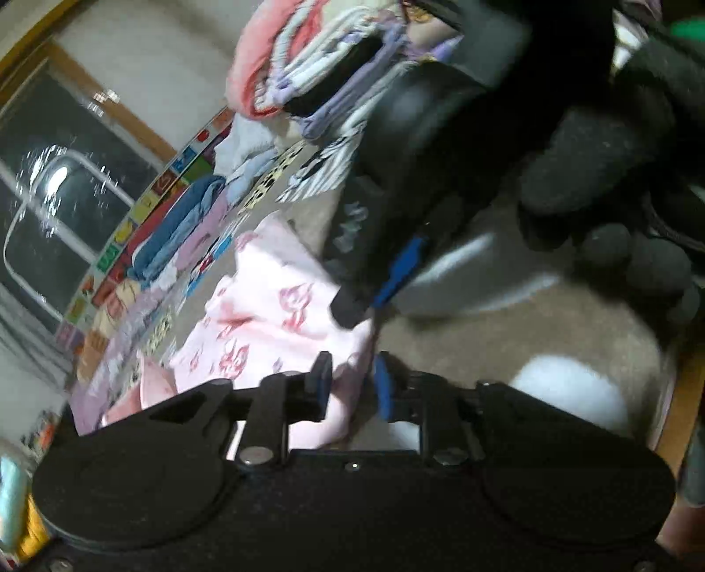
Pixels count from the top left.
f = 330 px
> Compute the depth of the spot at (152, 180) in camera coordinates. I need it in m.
1.496
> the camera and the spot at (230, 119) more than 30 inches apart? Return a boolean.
True
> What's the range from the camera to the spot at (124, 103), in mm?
1304
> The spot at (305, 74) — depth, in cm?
48.0
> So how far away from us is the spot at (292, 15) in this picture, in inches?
29.2
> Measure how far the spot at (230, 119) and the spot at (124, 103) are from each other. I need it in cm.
67.9
